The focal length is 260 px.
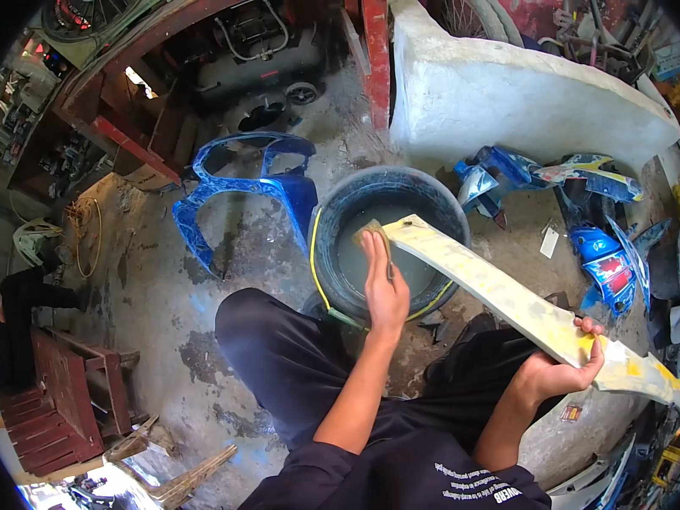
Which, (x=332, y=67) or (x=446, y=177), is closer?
(x=446, y=177)

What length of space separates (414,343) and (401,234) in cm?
41.2

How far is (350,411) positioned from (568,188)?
0.97 metres

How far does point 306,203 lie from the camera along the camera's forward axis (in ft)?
2.10

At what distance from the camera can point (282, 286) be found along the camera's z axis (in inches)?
31.46

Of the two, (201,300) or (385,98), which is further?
(201,300)

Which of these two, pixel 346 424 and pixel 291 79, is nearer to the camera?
pixel 346 424

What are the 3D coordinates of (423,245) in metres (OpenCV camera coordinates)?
(0.128, -0.015, 0.389)

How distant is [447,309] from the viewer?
2.312ft

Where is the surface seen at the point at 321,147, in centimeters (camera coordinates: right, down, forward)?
(-6.8, -38.3, 87.7)

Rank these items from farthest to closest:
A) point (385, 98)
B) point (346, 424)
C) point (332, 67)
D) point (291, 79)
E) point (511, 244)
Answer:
point (332, 67), point (291, 79), point (511, 244), point (385, 98), point (346, 424)

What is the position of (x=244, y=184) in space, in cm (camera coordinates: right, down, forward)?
(-22.5, -16.6, 57.3)

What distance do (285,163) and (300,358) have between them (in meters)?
0.72

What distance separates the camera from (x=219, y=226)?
0.88 m

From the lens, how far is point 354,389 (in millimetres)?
358

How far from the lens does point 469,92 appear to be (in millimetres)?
412

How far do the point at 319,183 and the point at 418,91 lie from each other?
0.49 metres

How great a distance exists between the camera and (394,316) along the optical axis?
0.39 meters

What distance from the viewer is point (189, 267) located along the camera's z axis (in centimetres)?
87.5

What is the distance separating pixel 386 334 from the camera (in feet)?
1.27

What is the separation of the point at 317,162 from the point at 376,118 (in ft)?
0.85

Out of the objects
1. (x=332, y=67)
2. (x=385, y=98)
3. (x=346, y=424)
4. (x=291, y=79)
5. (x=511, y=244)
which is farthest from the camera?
(x=332, y=67)

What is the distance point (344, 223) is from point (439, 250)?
32.1 cm
